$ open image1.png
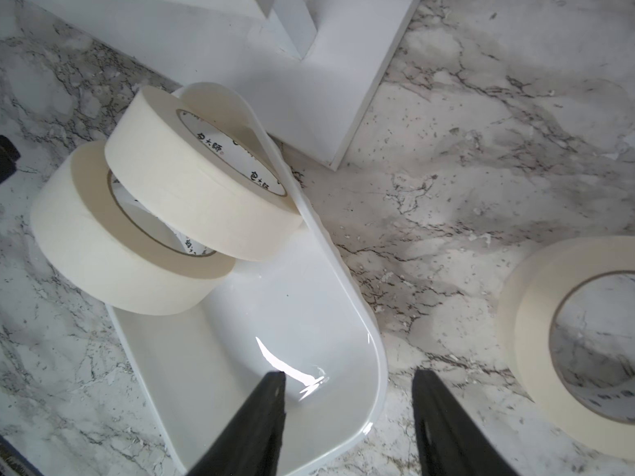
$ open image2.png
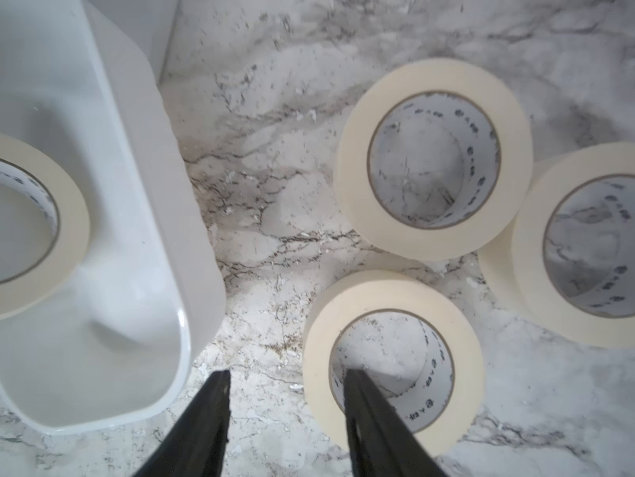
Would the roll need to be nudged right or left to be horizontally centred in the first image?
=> Right.
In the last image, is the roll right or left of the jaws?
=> Right.
